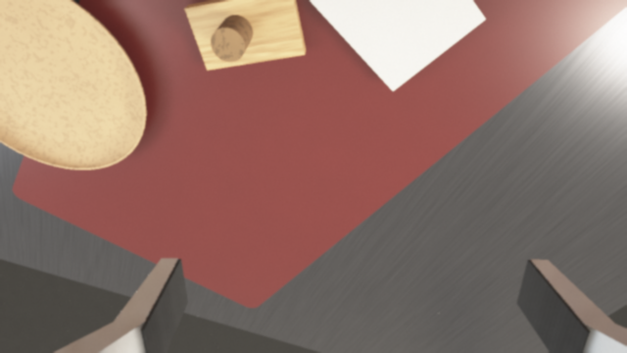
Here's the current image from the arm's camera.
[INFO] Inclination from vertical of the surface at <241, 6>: 90°
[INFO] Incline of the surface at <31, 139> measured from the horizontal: 23°
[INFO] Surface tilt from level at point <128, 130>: 23°
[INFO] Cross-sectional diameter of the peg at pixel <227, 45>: 22 mm
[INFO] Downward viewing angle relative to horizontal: 52°
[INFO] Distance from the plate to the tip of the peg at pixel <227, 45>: 27 mm
